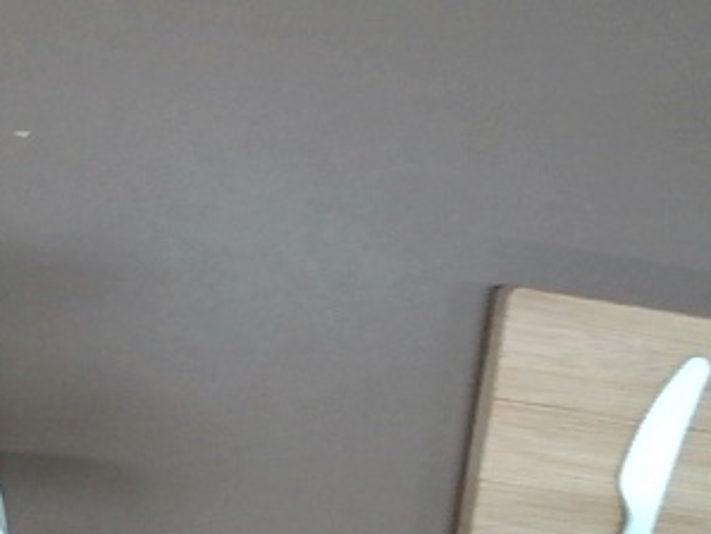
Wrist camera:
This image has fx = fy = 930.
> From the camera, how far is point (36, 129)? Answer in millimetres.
393mm
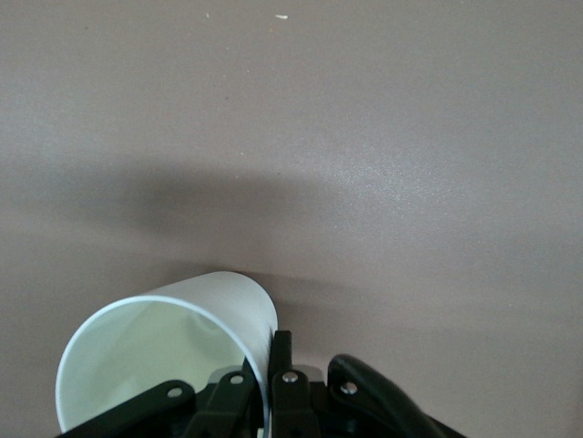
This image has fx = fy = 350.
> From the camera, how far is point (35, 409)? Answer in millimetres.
204mm
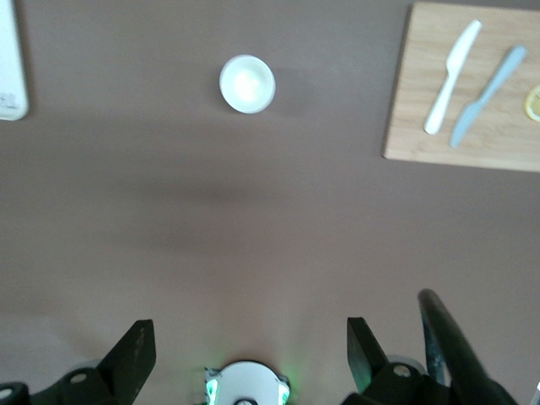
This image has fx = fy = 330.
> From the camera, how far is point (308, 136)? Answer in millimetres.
565mm
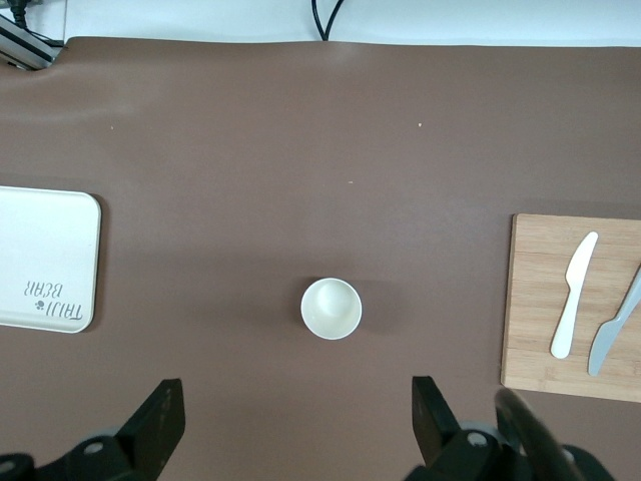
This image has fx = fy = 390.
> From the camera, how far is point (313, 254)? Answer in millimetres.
568mm
